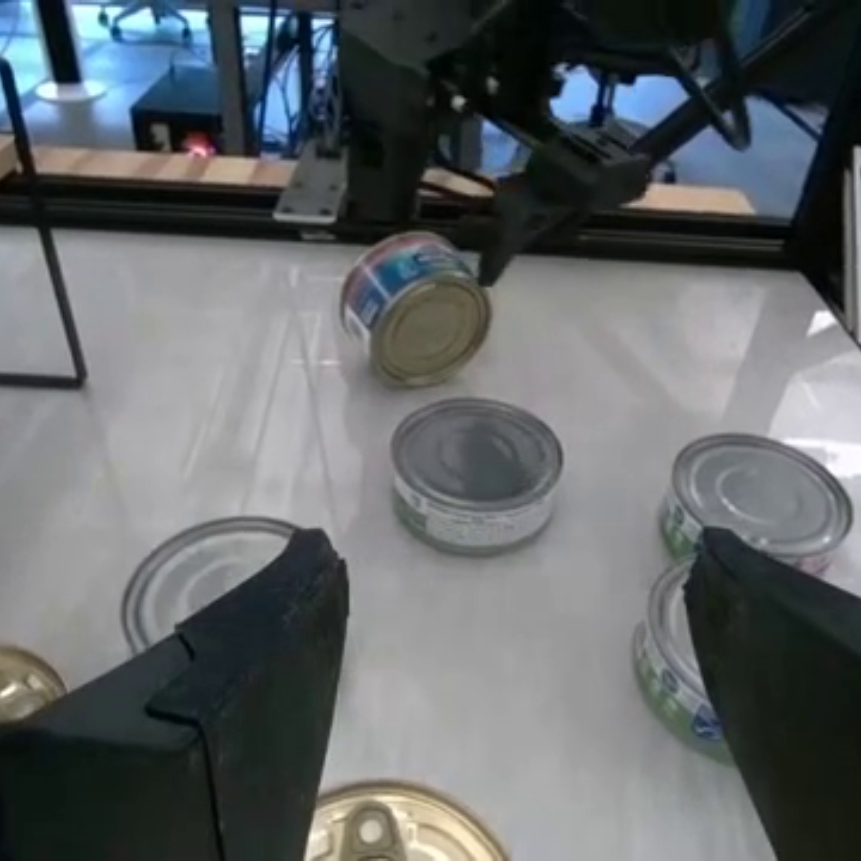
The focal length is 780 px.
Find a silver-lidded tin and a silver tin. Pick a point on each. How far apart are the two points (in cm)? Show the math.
Silver-lidded tin: at (474, 450), depth ≈ 38.9 cm
Silver tin: at (192, 570), depth ≈ 31.8 cm
Gap in the image plane ≈ 12.8 cm
Depth gap = 38.9 − 31.8 = 7.1 cm
Distance = √(gap in the image plane² + depth gap²) = √(12.8² + 7.1²) = 14.6 cm
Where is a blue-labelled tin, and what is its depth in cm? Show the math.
Pixel: (417, 309)
Edges: (370, 248), (457, 369)
Size in pixels = √((457 − 370)² + (369 − 248)²) = 149 px
Physical size ≈ 9.0 cm
Depth = focal length × physical size ÷ size in pixels = 780 × 9.0 ÷ 149 = 47.1 cm
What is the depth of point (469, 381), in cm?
49.5
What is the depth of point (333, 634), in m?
0.095
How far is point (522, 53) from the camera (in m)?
0.346
